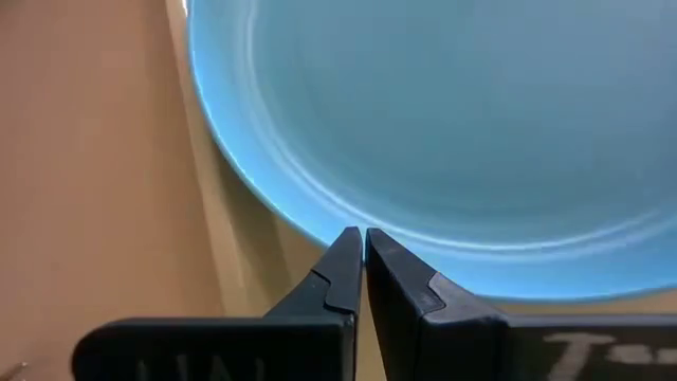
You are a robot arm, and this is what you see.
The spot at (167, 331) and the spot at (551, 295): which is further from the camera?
The spot at (551, 295).
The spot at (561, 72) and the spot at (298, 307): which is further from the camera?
The spot at (561, 72).
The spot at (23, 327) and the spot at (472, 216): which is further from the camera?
The spot at (23, 327).
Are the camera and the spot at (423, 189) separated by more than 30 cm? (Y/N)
N.
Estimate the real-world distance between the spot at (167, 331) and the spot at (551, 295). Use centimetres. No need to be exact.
~12 cm.
